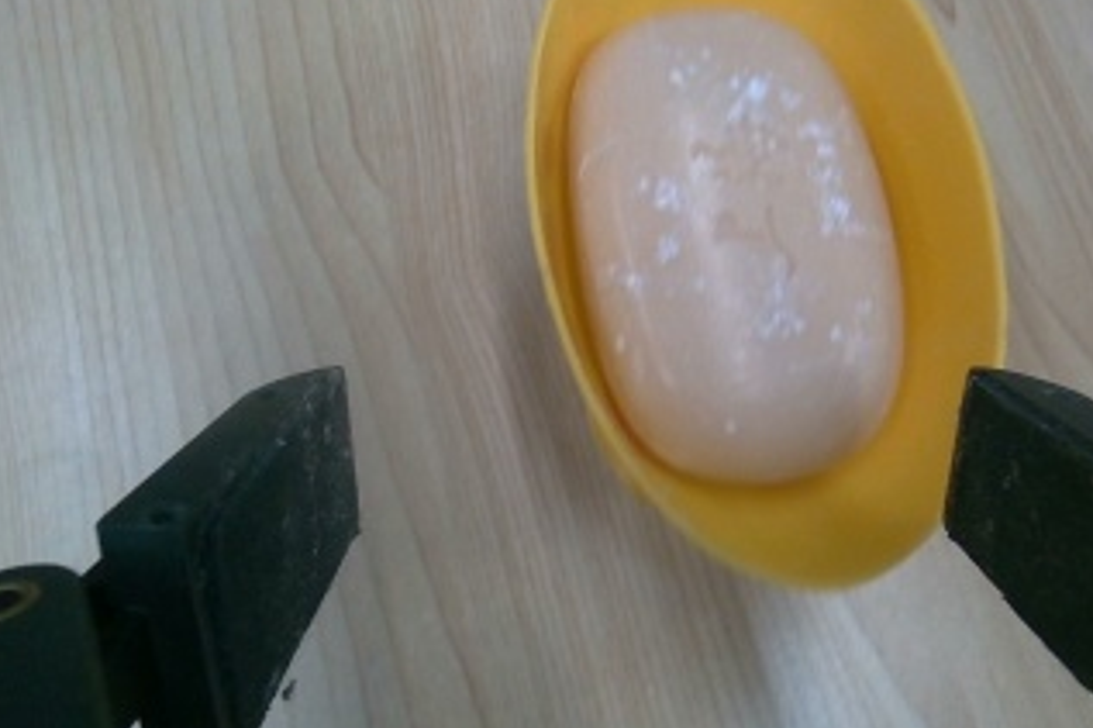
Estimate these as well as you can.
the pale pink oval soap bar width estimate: 5.4 cm
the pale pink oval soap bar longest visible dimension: 8.8 cm
